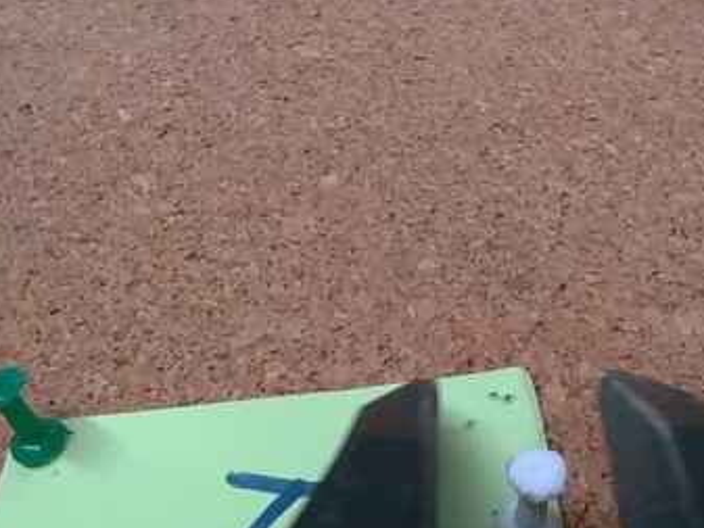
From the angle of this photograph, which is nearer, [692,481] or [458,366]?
[692,481]

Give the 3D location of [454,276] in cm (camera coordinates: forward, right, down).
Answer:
(12.8, 1.6, 0.2)

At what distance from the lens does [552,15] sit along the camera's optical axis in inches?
7.08

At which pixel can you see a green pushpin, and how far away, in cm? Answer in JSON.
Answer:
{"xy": [21, 418], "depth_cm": 11.2}

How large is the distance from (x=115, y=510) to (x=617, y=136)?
103 mm

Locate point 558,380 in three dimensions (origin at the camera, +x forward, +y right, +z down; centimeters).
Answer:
(11.0, 2.8, 1.6)

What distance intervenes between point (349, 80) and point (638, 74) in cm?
5.8

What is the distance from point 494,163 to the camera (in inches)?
5.75

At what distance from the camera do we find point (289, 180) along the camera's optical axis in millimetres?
152

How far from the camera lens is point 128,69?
0.626 feet

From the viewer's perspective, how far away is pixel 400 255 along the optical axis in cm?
13.3

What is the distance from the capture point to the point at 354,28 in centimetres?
18.9

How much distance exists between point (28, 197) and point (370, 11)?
0.085 m

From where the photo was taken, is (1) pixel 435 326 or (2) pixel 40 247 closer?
(1) pixel 435 326

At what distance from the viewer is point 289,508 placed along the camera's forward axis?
0.338 ft

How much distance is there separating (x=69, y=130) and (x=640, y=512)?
0.459 ft

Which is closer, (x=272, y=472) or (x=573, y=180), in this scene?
(x=272, y=472)

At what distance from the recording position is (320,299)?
0.129 meters
